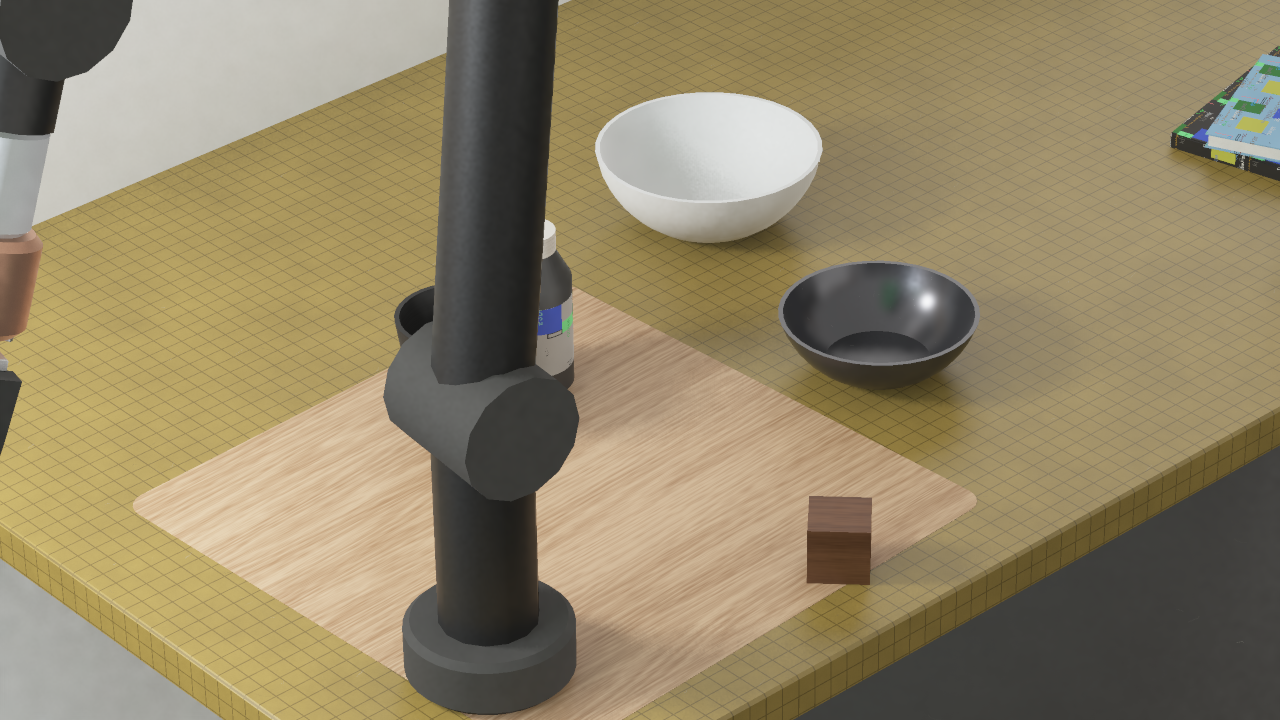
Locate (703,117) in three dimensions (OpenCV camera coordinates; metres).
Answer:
(0.042, -0.162, 2.901)

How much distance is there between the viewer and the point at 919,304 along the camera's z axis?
8.959 feet

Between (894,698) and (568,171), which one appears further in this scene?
(894,698)

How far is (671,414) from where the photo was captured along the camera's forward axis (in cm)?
266.0

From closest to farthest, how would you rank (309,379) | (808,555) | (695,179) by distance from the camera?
(808,555) < (309,379) < (695,179)

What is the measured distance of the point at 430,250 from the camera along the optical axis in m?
2.832

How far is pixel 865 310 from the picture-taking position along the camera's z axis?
273.6cm

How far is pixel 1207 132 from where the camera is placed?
2.909 meters

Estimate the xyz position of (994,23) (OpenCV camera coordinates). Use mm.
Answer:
(252, -239, 3092)

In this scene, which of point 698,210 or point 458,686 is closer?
point 458,686

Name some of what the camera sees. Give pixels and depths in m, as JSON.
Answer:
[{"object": "cube", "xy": [839, 540], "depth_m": 2.488}]

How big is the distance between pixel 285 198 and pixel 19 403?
0.290m

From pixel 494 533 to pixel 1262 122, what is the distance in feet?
2.597

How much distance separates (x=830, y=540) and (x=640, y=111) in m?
0.490

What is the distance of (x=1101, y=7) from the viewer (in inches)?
122.49

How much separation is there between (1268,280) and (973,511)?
0.333 meters

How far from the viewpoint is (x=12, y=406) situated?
2081mm

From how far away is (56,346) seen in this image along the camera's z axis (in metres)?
2.737
